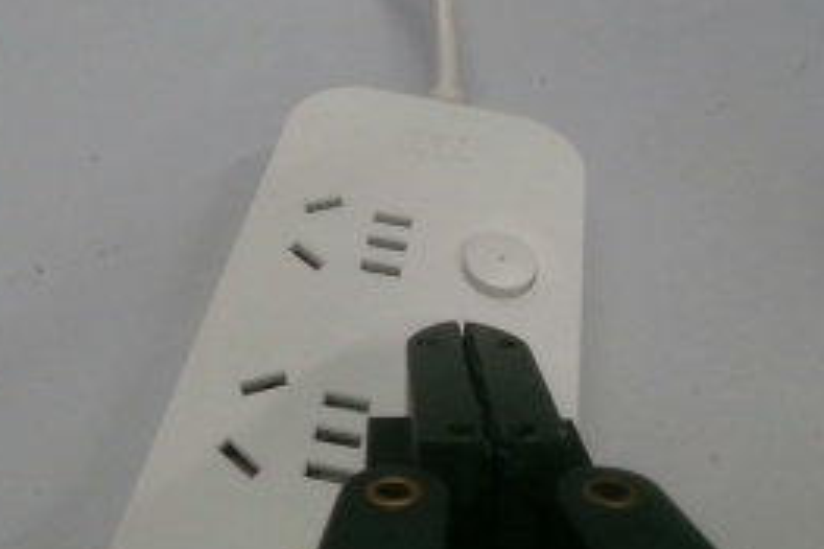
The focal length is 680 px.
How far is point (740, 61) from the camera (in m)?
0.23
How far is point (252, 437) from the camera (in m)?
0.10
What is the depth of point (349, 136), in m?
0.14
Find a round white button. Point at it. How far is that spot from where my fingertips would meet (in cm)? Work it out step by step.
Where the fingertips would meet: at (449, 390), depth ≈ 11.4 cm
Round white button: at (499, 261), depth ≈ 12.7 cm
Forward = object depth − fingertip depth = 12.7 − 11.4 = 1.3 cm
Right of the fingertips ≈ 1.0 cm
Down from the fingertips ≈ -2.3 cm
Distance = √(forward² + right² + down²) = √(1.3² + 1.0² + (-2.3)²) = 2.8 cm
